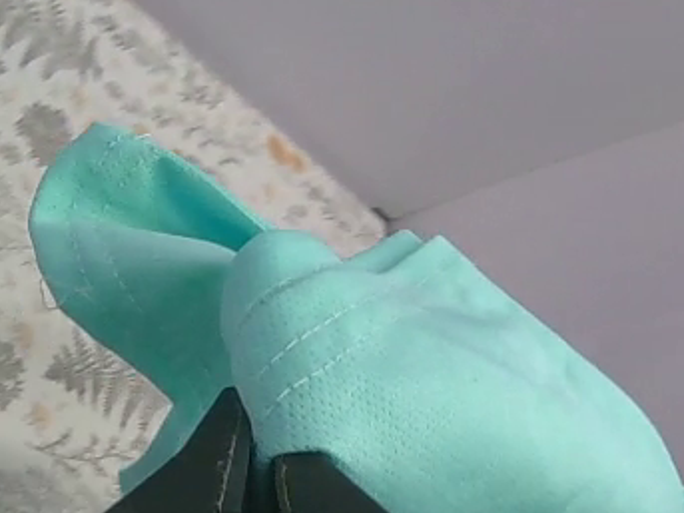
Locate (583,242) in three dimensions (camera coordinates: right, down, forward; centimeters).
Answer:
(29.3, -1.5, 99.3)

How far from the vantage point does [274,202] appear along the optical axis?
890 mm

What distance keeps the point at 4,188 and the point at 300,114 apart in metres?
0.457

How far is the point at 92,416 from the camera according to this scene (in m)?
0.570

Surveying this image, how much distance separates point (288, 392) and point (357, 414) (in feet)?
0.041

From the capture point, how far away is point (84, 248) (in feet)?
0.582

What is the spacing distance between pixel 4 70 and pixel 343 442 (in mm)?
571

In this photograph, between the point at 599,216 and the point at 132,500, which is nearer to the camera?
the point at 132,500

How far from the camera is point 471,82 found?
922 mm

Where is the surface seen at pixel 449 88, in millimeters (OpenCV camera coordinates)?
(121, -190, 930)

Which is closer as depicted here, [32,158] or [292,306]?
[292,306]

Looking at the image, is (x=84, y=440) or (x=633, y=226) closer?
(x=84, y=440)

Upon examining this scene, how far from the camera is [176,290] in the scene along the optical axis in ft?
0.570

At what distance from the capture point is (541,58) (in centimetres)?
89.4

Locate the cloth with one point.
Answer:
[439,410]

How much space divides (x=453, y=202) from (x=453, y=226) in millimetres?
37

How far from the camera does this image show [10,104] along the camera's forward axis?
59.2cm

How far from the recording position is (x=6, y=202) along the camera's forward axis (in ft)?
1.841
